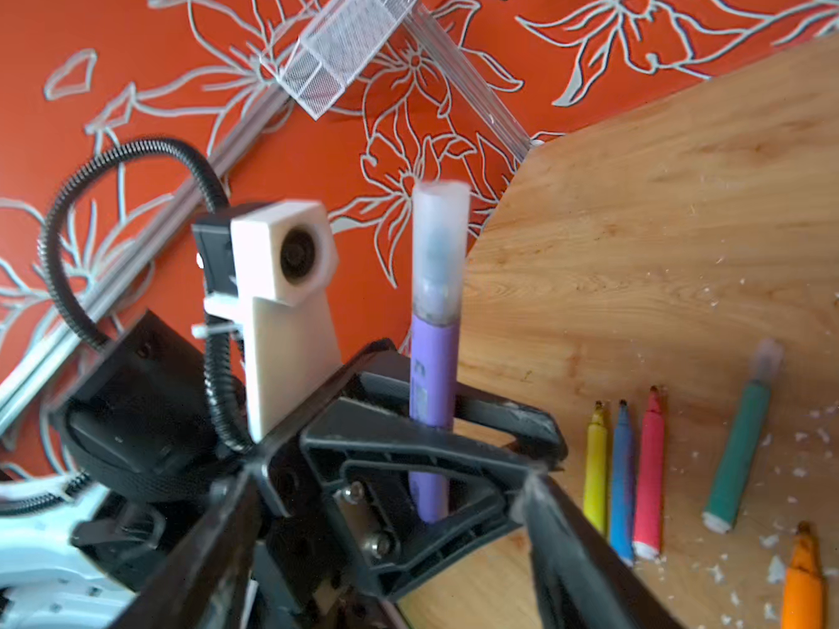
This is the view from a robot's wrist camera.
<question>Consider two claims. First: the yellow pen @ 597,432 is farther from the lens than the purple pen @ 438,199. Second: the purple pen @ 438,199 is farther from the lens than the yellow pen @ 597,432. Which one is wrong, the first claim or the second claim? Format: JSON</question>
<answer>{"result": "the second claim"}</answer>
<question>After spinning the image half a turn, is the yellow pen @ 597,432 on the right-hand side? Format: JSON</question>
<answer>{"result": "no"}</answer>
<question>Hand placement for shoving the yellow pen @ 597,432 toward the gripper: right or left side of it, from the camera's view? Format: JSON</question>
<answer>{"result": "right"}</answer>
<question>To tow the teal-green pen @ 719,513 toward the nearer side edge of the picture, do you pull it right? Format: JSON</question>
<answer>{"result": "yes"}</answer>
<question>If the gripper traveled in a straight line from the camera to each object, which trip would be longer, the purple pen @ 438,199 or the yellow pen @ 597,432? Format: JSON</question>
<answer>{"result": "the yellow pen"}</answer>
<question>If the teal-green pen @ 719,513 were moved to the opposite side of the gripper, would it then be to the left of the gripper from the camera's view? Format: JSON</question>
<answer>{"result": "yes"}</answer>
